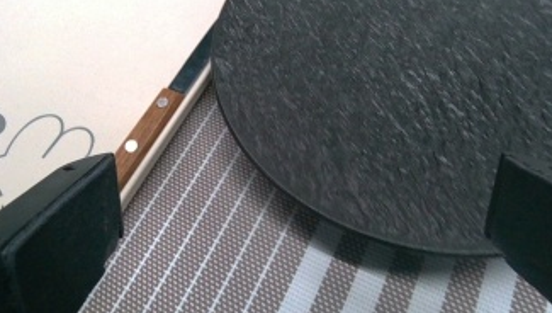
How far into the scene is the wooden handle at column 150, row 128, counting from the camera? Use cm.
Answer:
18.0 cm.
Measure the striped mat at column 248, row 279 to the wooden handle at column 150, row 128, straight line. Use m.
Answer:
Somewhere around 0.086 m.
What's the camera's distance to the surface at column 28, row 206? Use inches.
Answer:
2.5 in.
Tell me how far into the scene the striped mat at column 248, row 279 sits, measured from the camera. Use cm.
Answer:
Somewhere near 16.0 cm.
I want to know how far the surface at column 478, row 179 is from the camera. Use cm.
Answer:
That's 15.7 cm.
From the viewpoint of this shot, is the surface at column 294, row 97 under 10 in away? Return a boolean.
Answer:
True
